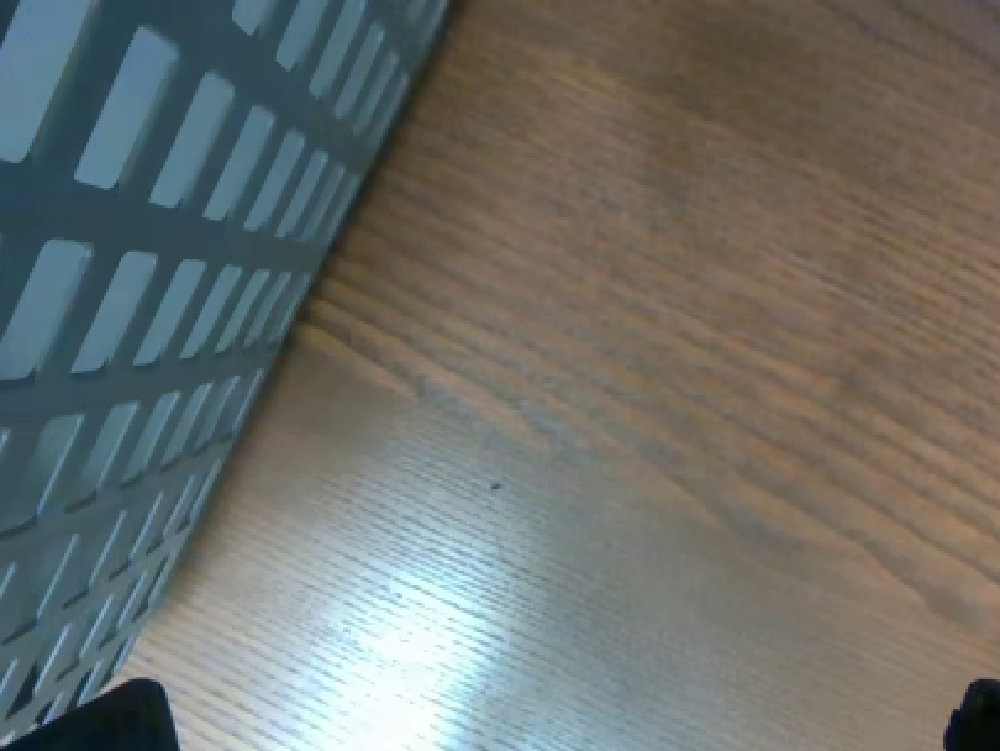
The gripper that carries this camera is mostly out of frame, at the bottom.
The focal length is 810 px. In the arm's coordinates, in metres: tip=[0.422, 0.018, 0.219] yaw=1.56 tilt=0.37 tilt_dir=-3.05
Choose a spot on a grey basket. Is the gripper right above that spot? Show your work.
Grey basket: pixel (62, 171)
Going straight down, the gripper lands at: (573, 481)
Offset right in the picture ≈ -0.077 m
Offset up in the picture ≈ 0.073 m
Picture right, in the arm's axes = (cos(yaw), sin(yaw)) = (cos(1.56), sin(1.56)) = (0.011, 1.000)
Picture up, in the arm's axes = (-sin(yaw), cos(yaw)) = (-1.000, 0.011)
Move = offset right * picture right + offset up * picture up = -0.077 * (0.011, 1.000) + 0.073 * (-1.000, 0.011) = (-0.074, -0.076) m
Goal = tip + move = (0.422, 0.018) + (-0.074, -0.076) = (0.348, -0.058) m
Length of the move = sqrt((-0.074)^2 + (-0.076)^2) = 0.106 m
Lined up (within 0.02 m)? 0.106 >= 0.02, so no
